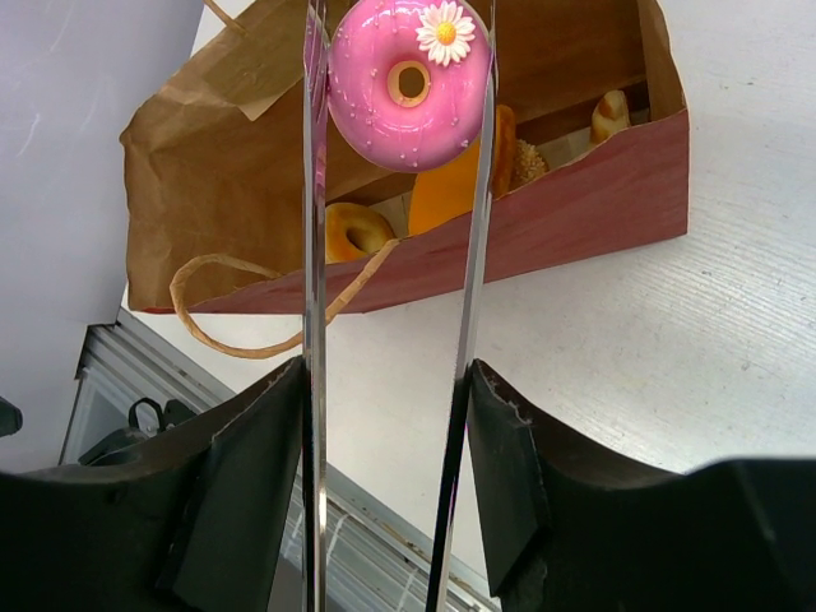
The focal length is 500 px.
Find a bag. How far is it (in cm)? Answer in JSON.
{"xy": [213, 160], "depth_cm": 35.8}
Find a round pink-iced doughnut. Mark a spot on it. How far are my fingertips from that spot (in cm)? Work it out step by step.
Where the fingertips would meet: at (387, 369), depth ~ 14.9 cm
Round pink-iced doughnut: at (400, 133), depth ~ 14.7 cm
Forward = object depth - fingertip depth = 14.7 - 14.9 = -0.2 cm
Right of the fingertips ~ 0.4 cm
Down from the fingertips ~ -7.0 cm
Distance = sqrt(forward**2 + right**2 + down**2) = sqrt((-0.2)**2 + 0.4**2 + (-7.0)**2) = 7.0 cm
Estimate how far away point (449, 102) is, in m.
0.146
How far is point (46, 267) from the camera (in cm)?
69.0
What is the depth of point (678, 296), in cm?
40.4
